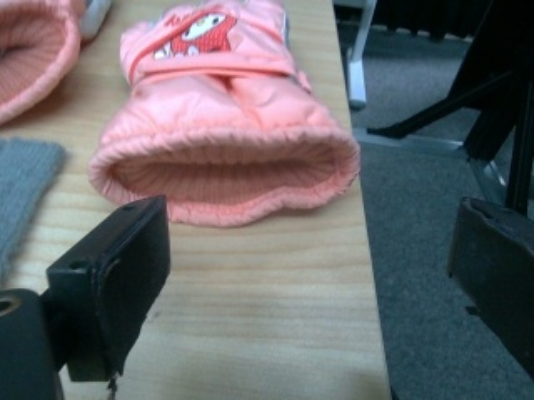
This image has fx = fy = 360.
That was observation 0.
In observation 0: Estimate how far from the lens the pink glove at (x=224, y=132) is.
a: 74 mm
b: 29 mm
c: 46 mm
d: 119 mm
d
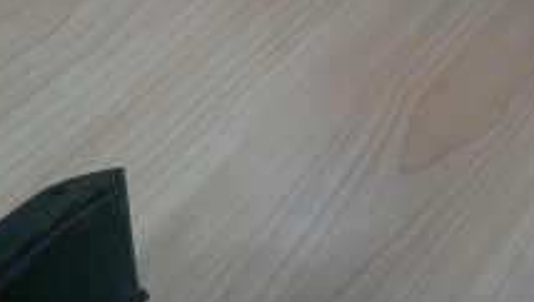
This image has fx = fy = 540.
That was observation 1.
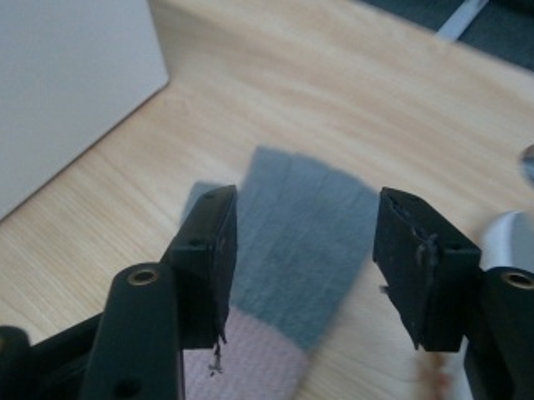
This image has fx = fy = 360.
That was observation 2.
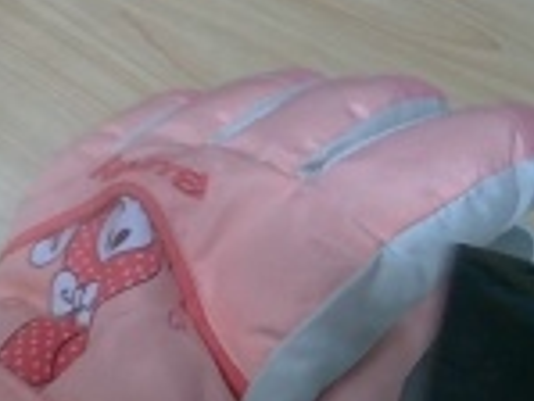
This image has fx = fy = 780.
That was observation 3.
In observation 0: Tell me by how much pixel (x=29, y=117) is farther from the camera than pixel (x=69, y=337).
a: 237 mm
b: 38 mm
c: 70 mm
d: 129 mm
d
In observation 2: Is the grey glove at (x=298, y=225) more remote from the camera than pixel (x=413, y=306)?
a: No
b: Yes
b
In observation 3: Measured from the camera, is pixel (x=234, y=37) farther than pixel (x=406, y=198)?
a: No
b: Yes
b
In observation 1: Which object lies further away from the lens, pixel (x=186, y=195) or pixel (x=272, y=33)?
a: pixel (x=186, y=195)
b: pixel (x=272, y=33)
b
